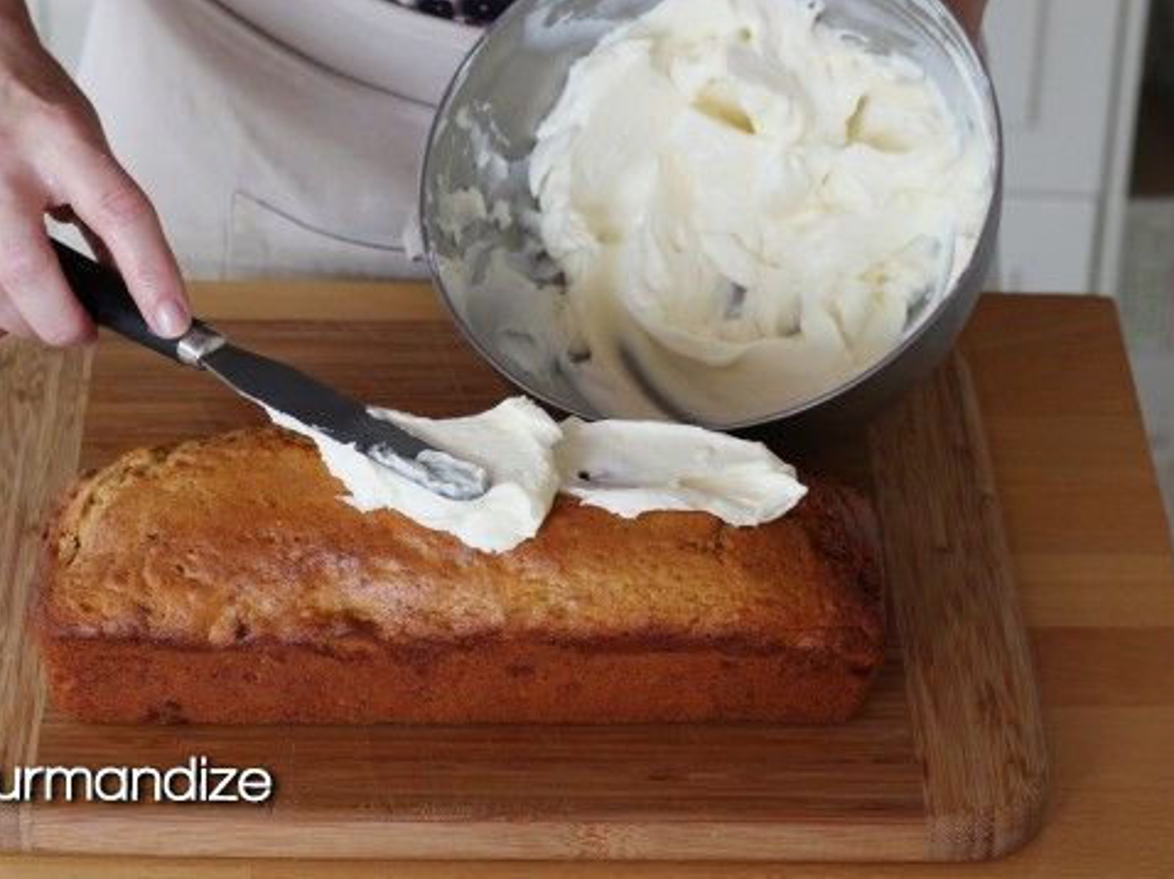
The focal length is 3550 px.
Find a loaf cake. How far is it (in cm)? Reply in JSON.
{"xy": [438, 610], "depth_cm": 118.8}
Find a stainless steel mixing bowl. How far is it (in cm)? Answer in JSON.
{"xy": [534, 79], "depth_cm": 133.4}
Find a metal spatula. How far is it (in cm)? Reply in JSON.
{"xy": [271, 384], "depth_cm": 122.3}
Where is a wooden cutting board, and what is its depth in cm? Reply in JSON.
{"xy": [497, 779], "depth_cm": 118.7}
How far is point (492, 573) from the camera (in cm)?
119.0
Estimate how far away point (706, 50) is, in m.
1.322
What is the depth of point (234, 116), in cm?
145.2
